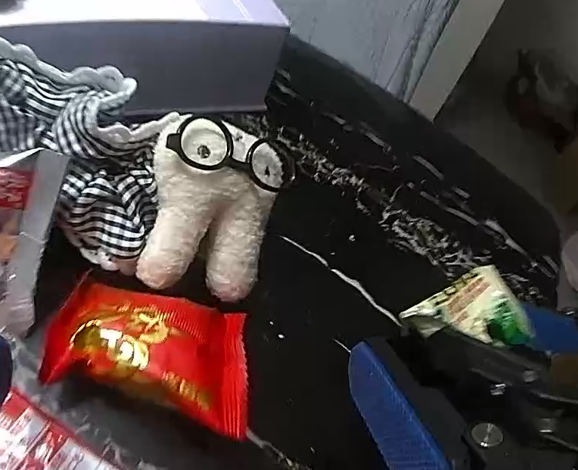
point [318, 144] observed depth (centimetres)	27
point [561, 168] vs point [321, 261] farther	point [561, 168]
camera range to point [559, 57] (centimetres)	204
depth reading for point [166, 101] (centimetres)	23
